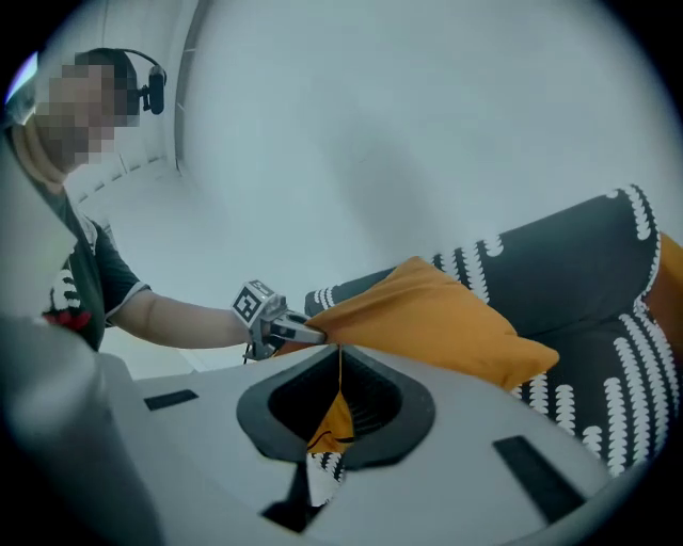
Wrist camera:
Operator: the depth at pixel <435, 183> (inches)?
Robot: 13.1 in.
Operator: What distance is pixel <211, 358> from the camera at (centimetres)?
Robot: 107.3 cm.
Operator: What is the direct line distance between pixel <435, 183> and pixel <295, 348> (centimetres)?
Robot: 48.7 cm.
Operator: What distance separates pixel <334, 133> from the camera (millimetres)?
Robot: 390 mm.
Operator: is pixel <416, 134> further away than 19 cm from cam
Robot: Yes.
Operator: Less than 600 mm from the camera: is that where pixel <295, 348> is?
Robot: Yes.
